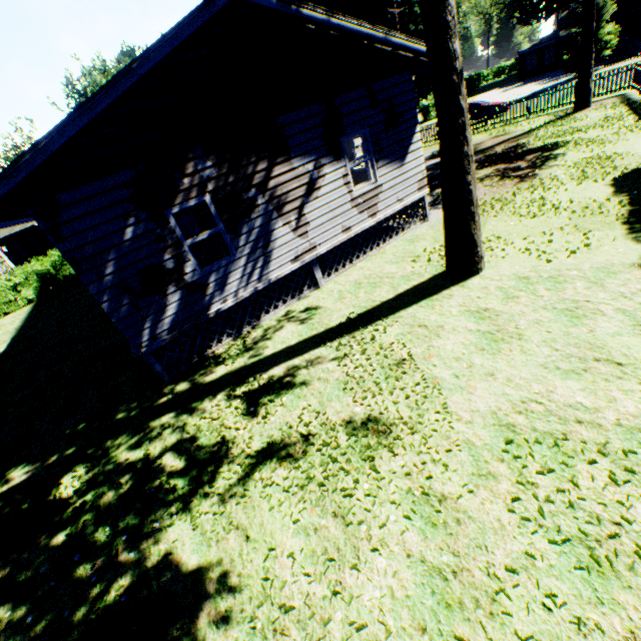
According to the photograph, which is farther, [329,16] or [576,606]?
[329,16]

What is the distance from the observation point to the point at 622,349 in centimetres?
475

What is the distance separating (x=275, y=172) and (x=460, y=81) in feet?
14.1

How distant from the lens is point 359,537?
377 centimetres

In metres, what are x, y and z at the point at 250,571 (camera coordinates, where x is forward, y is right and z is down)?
(3.84, -0.83, 3.00)

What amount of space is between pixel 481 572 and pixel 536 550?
590 millimetres

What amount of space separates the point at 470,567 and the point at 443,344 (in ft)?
11.7

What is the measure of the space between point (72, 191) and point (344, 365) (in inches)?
240

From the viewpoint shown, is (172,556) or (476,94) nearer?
(172,556)

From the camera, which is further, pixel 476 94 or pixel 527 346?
pixel 476 94

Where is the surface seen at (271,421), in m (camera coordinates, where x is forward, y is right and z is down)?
(5.77, -0.88, 1.81)

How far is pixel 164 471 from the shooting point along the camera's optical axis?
5.59 meters

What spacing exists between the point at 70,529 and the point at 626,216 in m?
13.0

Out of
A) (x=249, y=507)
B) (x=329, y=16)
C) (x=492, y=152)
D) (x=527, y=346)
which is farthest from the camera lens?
(x=492, y=152)

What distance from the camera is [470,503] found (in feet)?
12.1

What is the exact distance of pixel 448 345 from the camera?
5.97 metres

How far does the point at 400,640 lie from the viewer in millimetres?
2957

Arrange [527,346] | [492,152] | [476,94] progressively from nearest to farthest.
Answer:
[527,346] → [492,152] → [476,94]

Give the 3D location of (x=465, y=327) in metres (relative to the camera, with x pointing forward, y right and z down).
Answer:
(6.24, 2.82, 0.13)

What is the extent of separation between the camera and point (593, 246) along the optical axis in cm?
710

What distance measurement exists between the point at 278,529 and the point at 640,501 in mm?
3976

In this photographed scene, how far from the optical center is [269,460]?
16.5 ft

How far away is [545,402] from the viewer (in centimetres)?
444
